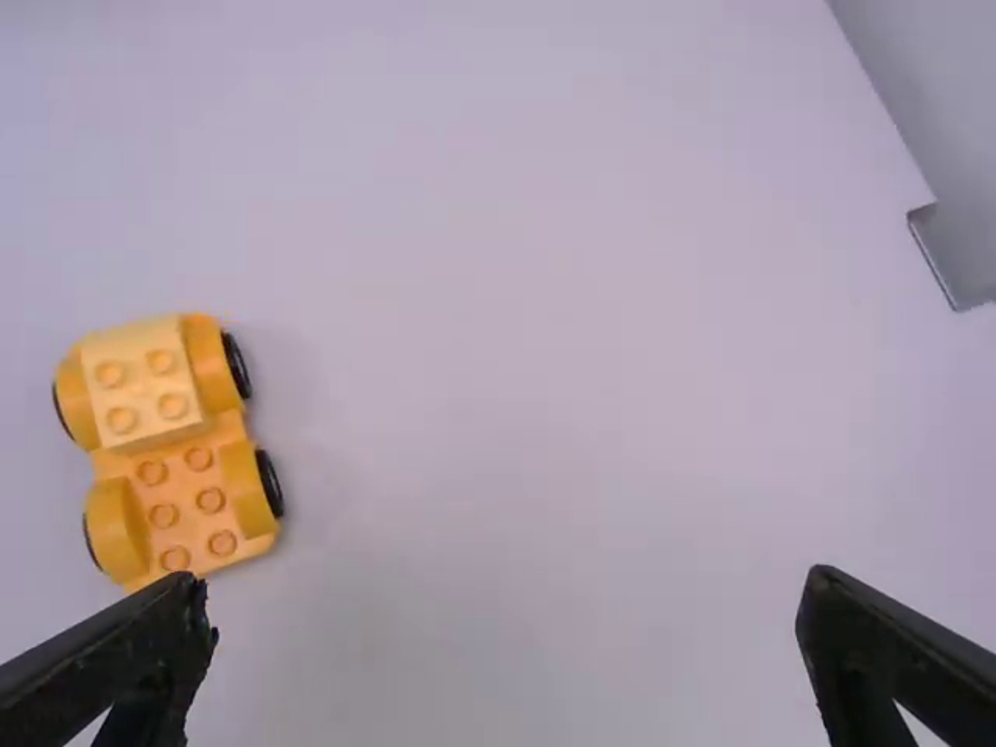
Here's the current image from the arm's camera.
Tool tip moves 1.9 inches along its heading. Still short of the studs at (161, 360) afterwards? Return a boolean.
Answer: true
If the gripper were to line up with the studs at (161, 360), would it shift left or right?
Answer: left
